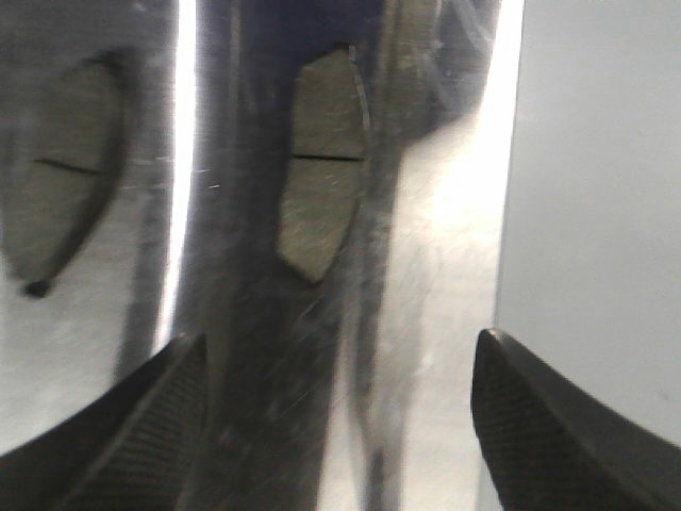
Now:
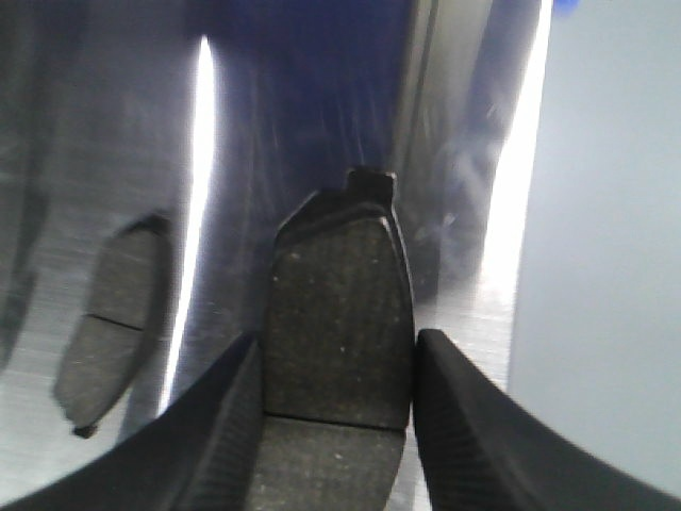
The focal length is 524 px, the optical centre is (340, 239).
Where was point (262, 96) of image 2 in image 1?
out of view
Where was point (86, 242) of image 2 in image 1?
[29, 81]
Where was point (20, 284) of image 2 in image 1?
out of view
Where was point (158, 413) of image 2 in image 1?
[122, 267]
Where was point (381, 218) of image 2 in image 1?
moved
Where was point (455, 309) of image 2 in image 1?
[446, 143]
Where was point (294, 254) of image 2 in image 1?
moved
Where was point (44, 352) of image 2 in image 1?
out of view
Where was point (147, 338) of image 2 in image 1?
[104, 182]
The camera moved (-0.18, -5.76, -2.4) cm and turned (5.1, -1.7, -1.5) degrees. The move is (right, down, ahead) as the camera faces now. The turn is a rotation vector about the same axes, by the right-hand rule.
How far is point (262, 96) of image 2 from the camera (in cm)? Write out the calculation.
Match in image 1: out of view, so can't triangulate
Depth ≈ 29.3 cm
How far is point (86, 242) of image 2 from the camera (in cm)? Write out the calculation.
Match in image 1: (29, 81)
Lens distortion: small
With the camera's turn undone = (29, 81) rotated by (-5.1, 1.7, 1.5) degrees = (60, 125)
Shift in y = 125 − 242 = -117 px
Pixels from centre = 125 − 239 = -114 px
Depth = (focal length × move down − pixels from centre × move ahead) ÷ shift = (524 × (-5.76) − (-114) × (-2.4)) ÷ (-117) = (-3018.24 − 273.6) ÷ (-117) = -3291.84 ÷ (-117) = 28.1 cm
